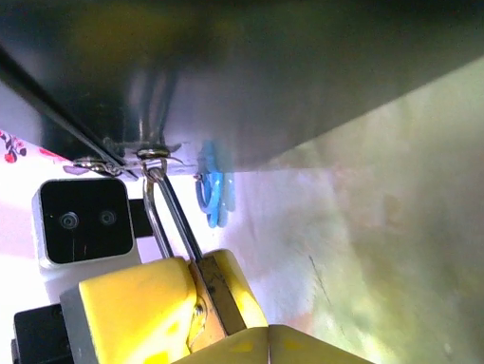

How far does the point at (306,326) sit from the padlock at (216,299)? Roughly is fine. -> Roughly 60 mm in a straight line.
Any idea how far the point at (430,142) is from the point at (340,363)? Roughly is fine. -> Estimated: 47 mm.
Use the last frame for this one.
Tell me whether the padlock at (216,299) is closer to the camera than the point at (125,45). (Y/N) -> N
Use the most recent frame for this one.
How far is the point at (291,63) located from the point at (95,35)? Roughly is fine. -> Close to 28 mm.
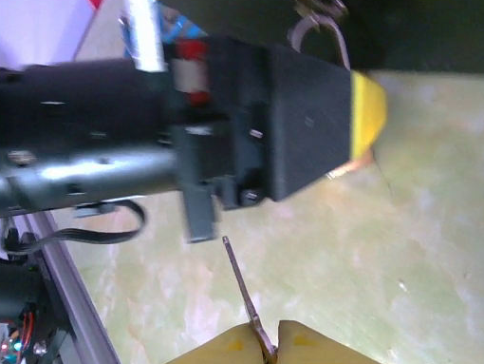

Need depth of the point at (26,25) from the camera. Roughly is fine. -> The camera is 609 mm from the point at (26,25).
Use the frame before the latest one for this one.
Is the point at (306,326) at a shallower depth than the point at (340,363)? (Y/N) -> N
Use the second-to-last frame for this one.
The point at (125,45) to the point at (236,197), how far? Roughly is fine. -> Estimated: 247 mm.
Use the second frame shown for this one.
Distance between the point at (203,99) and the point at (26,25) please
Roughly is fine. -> roughly 629 mm
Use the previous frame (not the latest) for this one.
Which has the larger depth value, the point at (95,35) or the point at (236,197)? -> The point at (236,197).
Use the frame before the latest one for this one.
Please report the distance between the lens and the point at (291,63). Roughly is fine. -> The depth is 59 mm.
